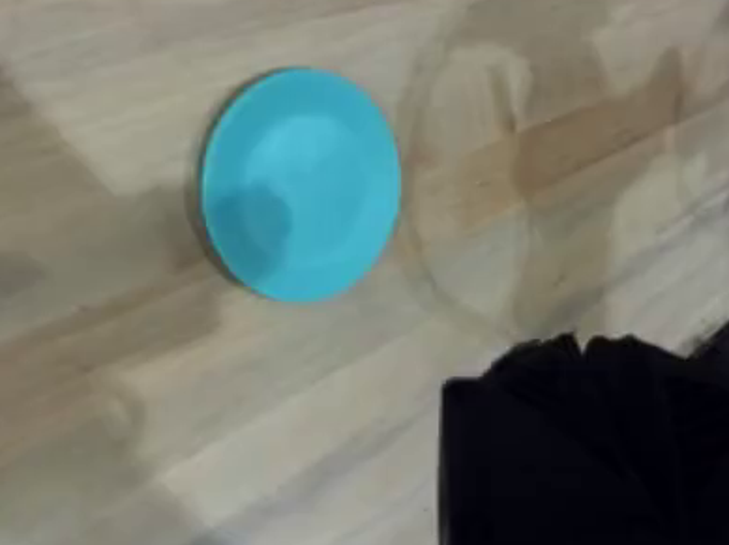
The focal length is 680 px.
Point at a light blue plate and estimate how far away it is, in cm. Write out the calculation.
Location: (300, 162)
Endpoints: (300, 70), (300, 300)
Apparent size = 300 - 70 = 230 px
Actual size: about 11.4 cm
Distance = focal length * actual size / apparent size = 680 * 11.4 / 230 = 33.7 cm
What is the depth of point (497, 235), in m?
0.46
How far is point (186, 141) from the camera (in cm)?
30.4
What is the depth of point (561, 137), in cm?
48.0
